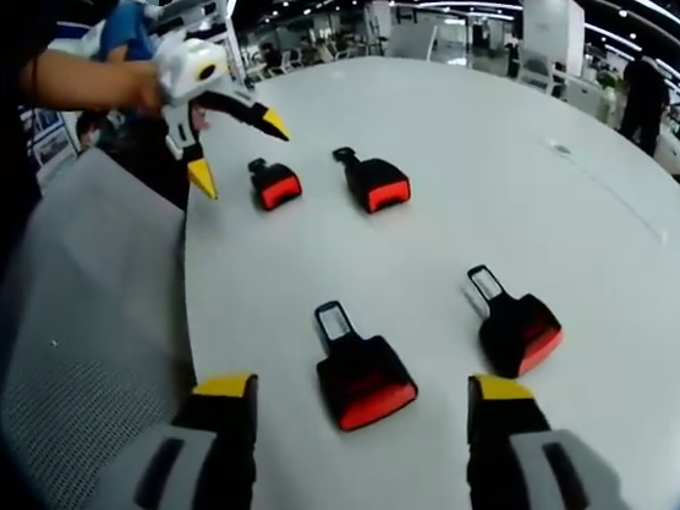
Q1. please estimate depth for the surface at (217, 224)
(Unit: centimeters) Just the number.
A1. 30.0

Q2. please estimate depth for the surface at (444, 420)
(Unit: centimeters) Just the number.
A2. 12.9

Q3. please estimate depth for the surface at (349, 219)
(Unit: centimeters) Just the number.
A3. 26.1

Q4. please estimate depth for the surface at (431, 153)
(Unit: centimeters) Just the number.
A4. 33.1

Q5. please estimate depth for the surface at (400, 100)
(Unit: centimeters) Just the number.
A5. 51.8

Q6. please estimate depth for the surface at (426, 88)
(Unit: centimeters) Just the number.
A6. 59.3

